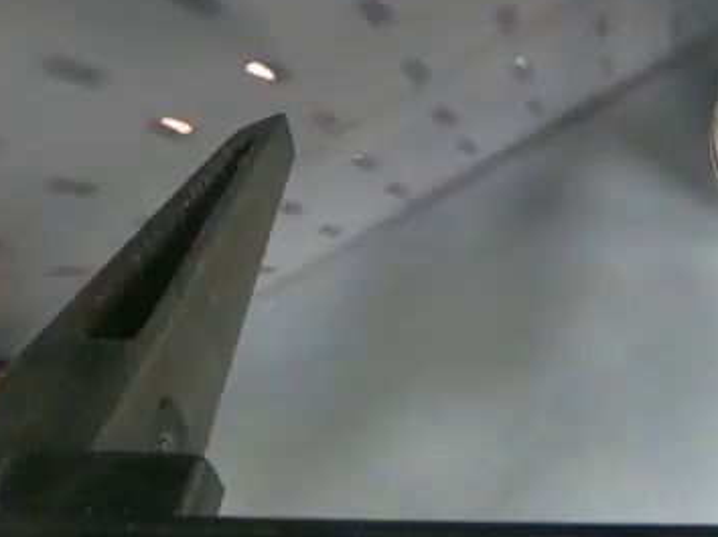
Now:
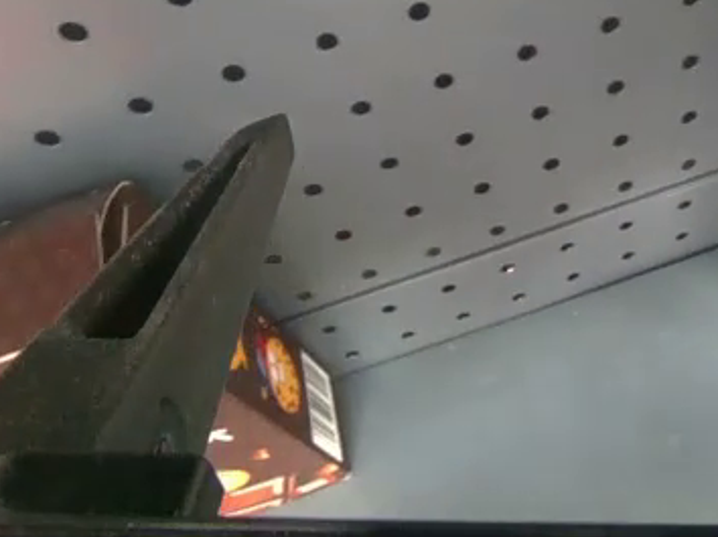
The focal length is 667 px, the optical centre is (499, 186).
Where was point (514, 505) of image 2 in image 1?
[365, 499]
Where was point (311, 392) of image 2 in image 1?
hidden
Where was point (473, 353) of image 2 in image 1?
[296, 307]
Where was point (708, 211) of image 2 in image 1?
[564, 70]
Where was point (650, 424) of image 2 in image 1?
[523, 365]
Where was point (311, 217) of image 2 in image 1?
out of view
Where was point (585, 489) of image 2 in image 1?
[449, 464]
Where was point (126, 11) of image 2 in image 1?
out of view
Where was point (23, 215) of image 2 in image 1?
out of view
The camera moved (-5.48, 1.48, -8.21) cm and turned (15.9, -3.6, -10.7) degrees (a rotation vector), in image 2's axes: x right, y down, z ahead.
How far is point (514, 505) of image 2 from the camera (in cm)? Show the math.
Match in image 1: (365, 499)
Lens distortion: small
With the camera's turn undone = (365, 499) rotated by (-15.9, 3.6, 10.7) degrees = (303, 723)
Parallax in y = 723 - 505 = 218 px
Pixels from centre = 723 - 186 = 537 px
Depth = (focal length * move down - pixels from centre * move ahead) / parallax = (667 * 1.48 - 537 * (-8.21)) / 218 = (987.16 - (-4408.77)) / 218 = 5395.93 / 218 = 24.8 cm
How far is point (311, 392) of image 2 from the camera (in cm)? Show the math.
Match in image 1: hidden, so can't triangulate
Depth by eye ≈ 25.5 cm
